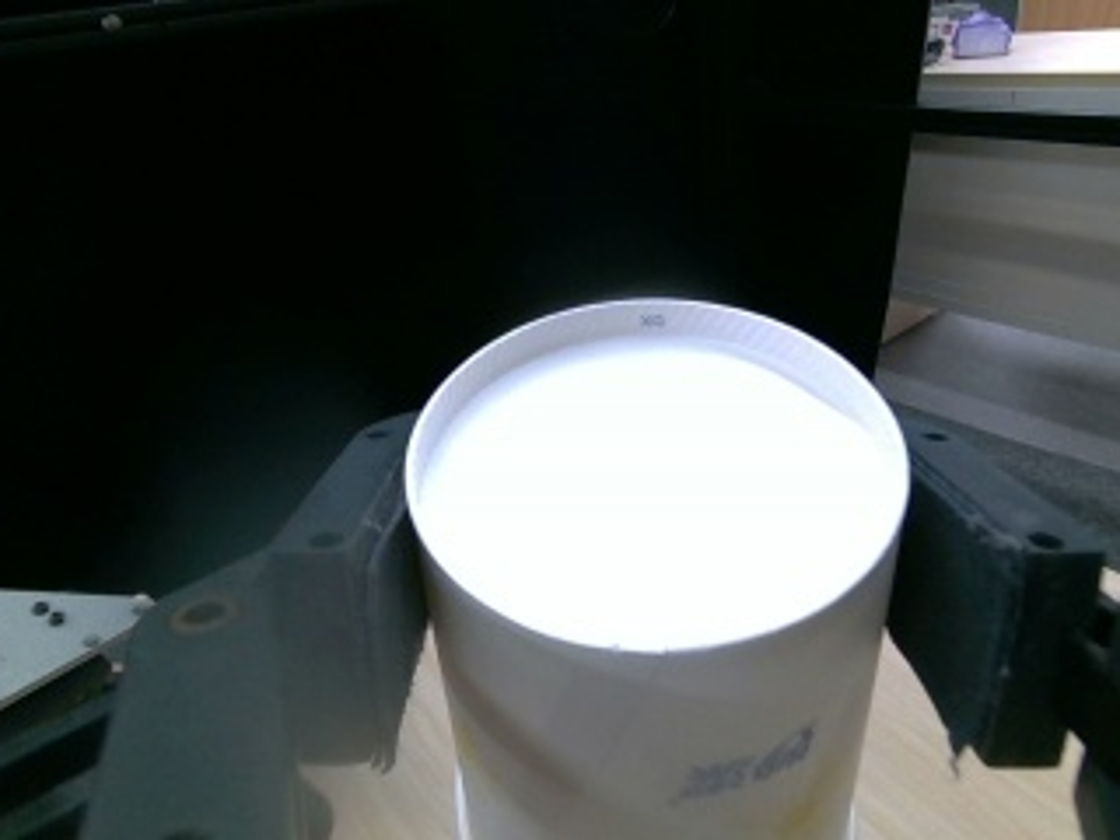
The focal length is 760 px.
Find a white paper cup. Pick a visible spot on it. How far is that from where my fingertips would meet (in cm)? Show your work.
Where the fingertips would meet: at (639, 463), depth ≈ 11.2 cm
White paper cup: at (659, 474), depth ≈ 8.4 cm
Forward = object depth - fingertip depth = 8.4 - 11.2 = -2.8 cm
Right of the fingertips ≈ 0.0 cm
Down from the fingertips ≈ 0.0 cm
Straight-line distance = √(forward² + right² + down²) = √((-2.8)² + 0.0² + 0.0²) = 2.8 cm
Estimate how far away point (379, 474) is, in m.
0.086
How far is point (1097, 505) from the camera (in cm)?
146.8
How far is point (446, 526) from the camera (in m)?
0.079
